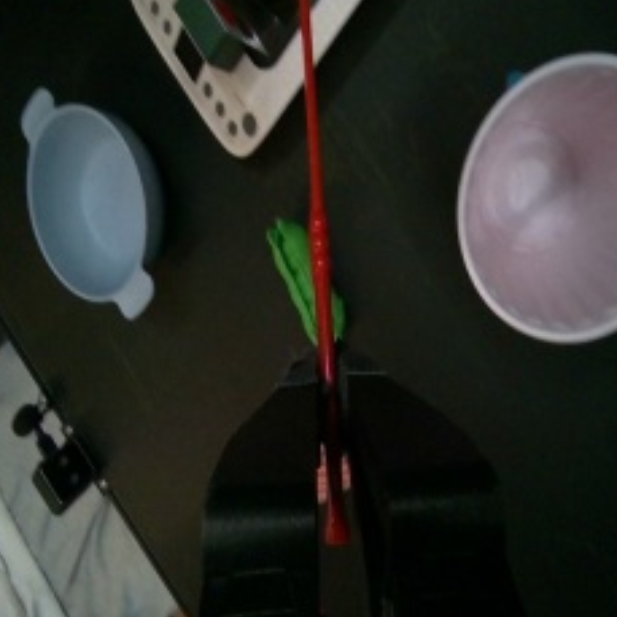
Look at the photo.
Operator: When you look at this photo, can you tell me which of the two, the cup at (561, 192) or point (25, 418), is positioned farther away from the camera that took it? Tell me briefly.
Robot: The farther one is point (25, 418).
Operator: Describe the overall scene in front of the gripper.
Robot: A dark tabletop holds a light blue bowl on the left, a pinkish round item with a pale rim on the right, and a green object in the middle. A cream-coloured item with round grey dots sits at the top with other things on it. Black gripper jaws reach in from the bottom, with a long thin red stick between them.
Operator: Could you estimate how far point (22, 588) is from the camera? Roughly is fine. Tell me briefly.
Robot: It's 628 mm away.
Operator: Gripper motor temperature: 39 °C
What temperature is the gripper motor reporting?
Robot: The gripper motor is reporting 39 °C.
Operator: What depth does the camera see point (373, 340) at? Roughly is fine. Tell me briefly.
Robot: It's roughly 351 mm from the lens.
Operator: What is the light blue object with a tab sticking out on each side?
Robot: It is a small bowl with two handles.
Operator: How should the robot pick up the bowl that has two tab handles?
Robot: Grip it by one of its tab handles or its rim and keep it level while lifting.
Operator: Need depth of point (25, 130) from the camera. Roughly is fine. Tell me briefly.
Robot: It's 364 mm away.
